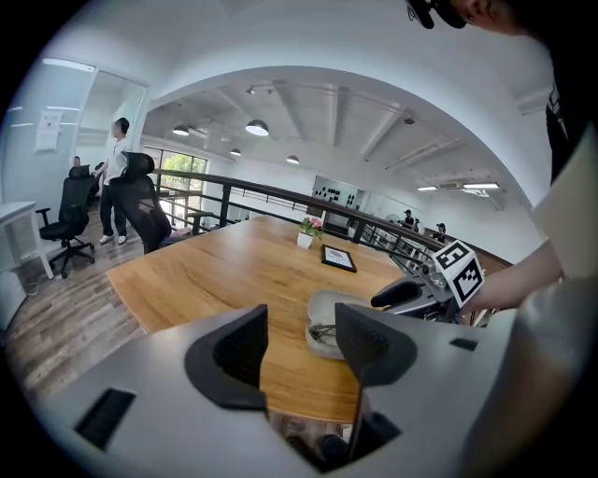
Need depth of the spot at pixel [283, 157] from the camera. Give it in mm. Reply in plain English.

It's roughly 5615 mm from the lens.

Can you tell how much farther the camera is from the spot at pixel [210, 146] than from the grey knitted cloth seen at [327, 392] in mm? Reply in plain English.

I can't find the grey knitted cloth in this picture.

Estimate how far from the lens the spot at pixel [304, 361] is. Give it in mm. Reply in plain English.

About 185 mm.

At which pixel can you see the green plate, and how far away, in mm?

I can't find the green plate in this picture.

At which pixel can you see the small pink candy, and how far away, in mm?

No small pink candy in view, so I can't say.

Do you have the case in sight? (Y/N)

Y

